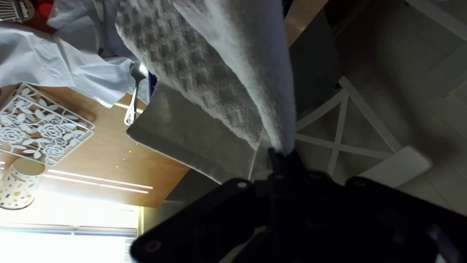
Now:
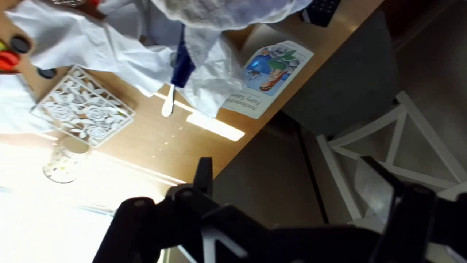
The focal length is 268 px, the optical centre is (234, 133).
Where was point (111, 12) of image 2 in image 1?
[62, 26]
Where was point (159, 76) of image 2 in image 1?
[120, 87]
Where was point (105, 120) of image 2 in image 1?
[62, 137]
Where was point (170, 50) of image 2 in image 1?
[131, 61]
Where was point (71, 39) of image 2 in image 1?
[18, 56]
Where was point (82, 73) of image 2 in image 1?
[32, 90]
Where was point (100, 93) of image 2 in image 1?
[55, 109]
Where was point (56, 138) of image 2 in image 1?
[3, 162]
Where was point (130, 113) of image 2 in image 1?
[89, 126]
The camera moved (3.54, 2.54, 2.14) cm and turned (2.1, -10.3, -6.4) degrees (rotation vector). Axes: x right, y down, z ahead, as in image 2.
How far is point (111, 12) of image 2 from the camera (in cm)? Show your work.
Match in image 1: (62, 26)
Lens distortion: small
With the camera's turn undone = (62, 26) rotated by (-2.1, 10.3, 6.4) degrees = (136, 32)
Disparity in x = 136 − 111 = 25 px
Pixels from centre = 136 − 234 = -98 px
Depth = (focal length × move right − pixels from centre × move ahead) / disparity = (268 × 3.54 − (-98) × 2.14) / 25 = (948.72 − (-209.72)) / 25 = 1158.44 / 25 = 46.3 cm
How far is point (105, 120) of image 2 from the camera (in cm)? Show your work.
Match in image 1: (62, 137)
Lens distortion: small
With the camera's turn undone = (62, 137) rotated by (-2.1, 10.3, 6.4) degrees = (124, 131)
Disparity in x = 124 − 105 = 19 px
Pixels from centre = 124 − 234 = -110 px
Depth = (focal length × move right − pixels from centre × move ahead) / disparity = (268 × 3.54 − (-110) × 2.14) / 19 = (948.72 − (-235.4)) / 19 = 1184.12 / 19 = 62.3 cm
